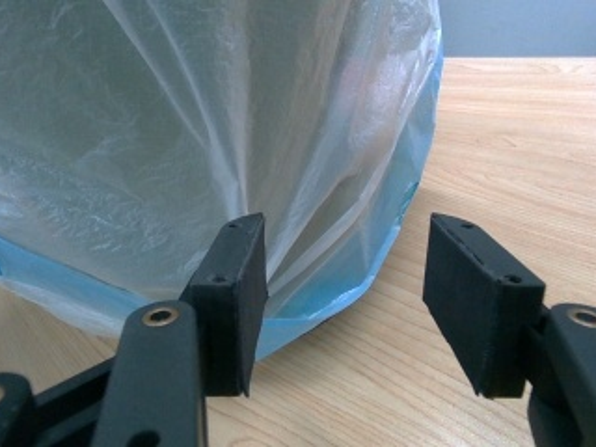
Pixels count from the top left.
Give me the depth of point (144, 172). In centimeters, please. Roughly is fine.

The depth is 14 cm.

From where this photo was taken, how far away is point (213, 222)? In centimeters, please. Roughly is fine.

About 14 cm.

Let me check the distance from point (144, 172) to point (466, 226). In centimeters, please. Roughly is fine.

roughly 10 cm

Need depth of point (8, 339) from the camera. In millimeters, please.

Maybe 259 mm.

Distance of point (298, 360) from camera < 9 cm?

no

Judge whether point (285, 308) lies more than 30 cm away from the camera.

no

